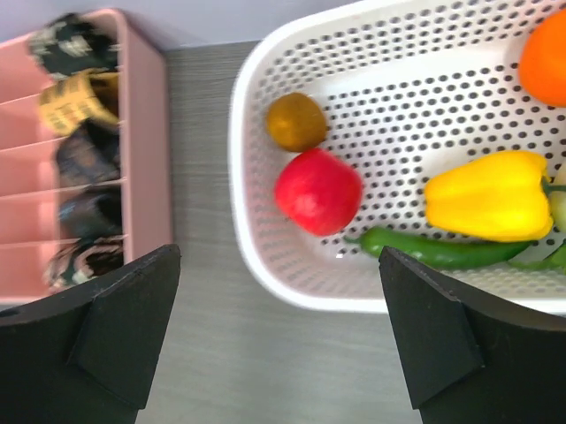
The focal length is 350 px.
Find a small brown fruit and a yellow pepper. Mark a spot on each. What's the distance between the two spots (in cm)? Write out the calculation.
Small brown fruit: pixel (298, 120), depth ≈ 30.6 cm
Yellow pepper: pixel (491, 197), depth ≈ 25.2 cm
Offset across the image ≈ 15.6 cm
Depth offset = 30.6 − 25.2 = 5.4 cm
Straight-line distance = √(offset across the image² + depth offset²) = √(15.6² + 5.4²) = 16.5 cm
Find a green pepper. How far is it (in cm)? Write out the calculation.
Pixel: (433, 250)
Edges: (357, 243), (512, 258)
Span in the image = √((512 − 357)² + (258 − 243)²) = 156 px
Real span ≈ 12.8 cm
Depth = focal length × real span ÷ span in the image = 350 × 12.8 ÷ 156 = 28.7 cm
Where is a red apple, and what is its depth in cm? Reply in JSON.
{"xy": [318, 191], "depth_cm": 28.4}
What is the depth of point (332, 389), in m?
0.35
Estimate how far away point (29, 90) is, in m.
0.43
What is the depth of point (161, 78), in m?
0.41
